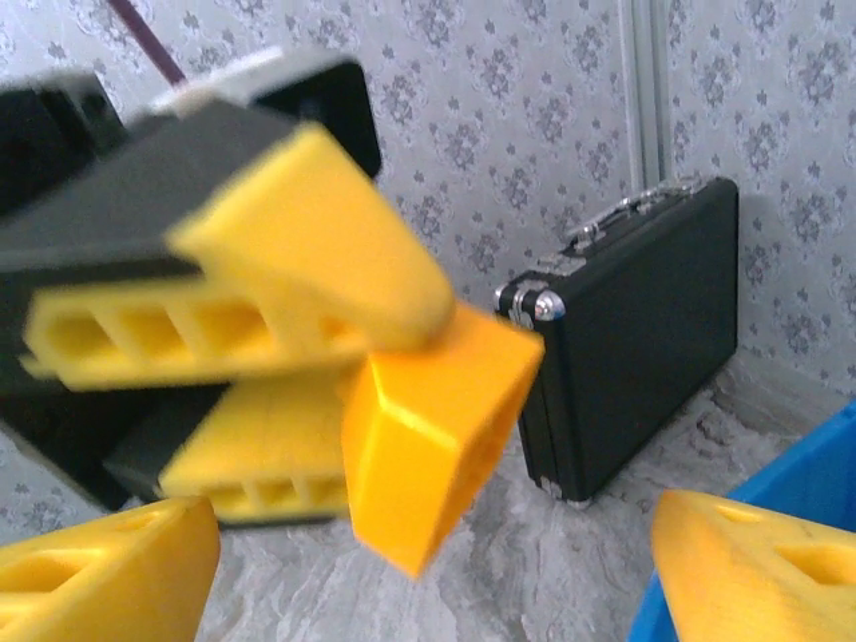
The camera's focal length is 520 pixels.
Compared with panning right, does panning the camera left carry less or more chance of the black case @ (656, 323) blocking the middle of the view?
Less.
Drag the black case @ (656, 323) horizontally toward the nearest side edge of the frame. Which of its sides is at the front, right or left?
Right.
